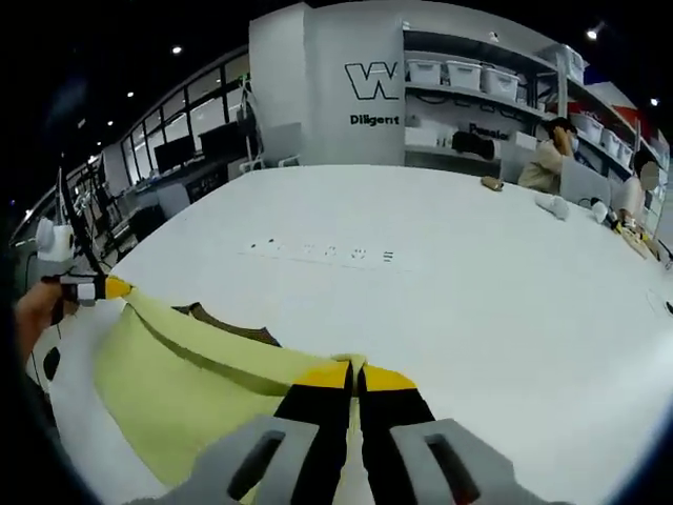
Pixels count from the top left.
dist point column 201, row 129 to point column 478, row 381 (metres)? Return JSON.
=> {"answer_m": 4.453}
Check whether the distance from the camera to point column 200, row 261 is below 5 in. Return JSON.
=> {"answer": false}
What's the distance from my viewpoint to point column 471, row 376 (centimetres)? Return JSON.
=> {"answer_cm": 16.1}
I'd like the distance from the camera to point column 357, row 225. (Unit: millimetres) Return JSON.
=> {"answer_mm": 396}
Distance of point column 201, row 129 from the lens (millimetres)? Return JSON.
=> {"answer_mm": 2701}
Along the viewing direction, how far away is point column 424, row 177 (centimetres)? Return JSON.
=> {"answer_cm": 65.3}
